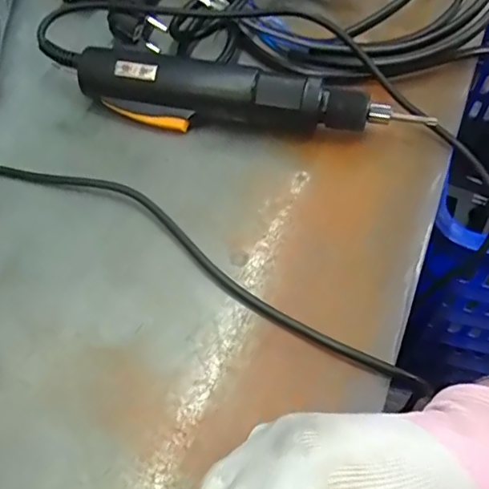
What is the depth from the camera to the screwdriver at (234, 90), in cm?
37.3
